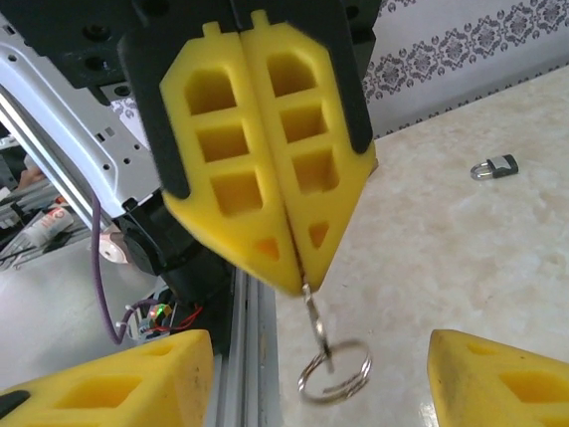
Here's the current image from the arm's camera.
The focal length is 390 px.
- Give me the fingertip distance to the small padlock. I need it in centimetres. Round it.
= 43
